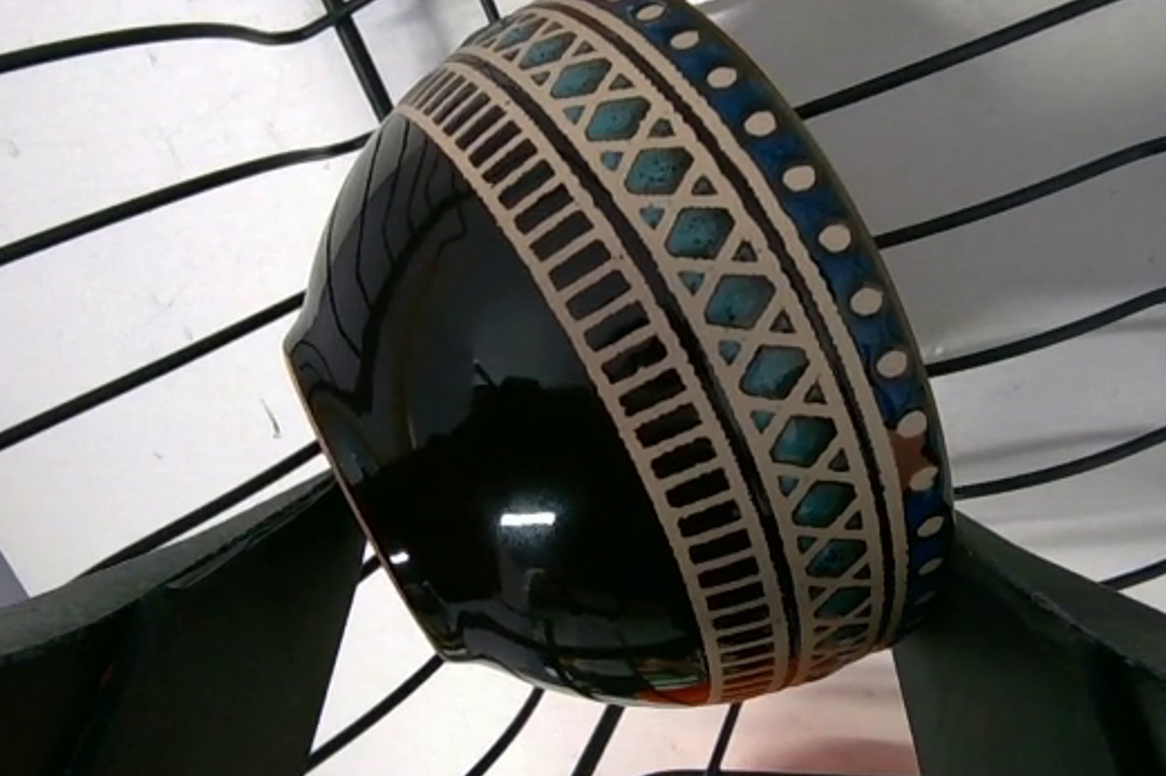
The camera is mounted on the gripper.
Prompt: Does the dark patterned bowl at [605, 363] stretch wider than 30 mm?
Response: yes

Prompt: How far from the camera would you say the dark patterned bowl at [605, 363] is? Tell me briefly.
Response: The distance from the camera to the dark patterned bowl at [605, 363] is 8.8 cm.

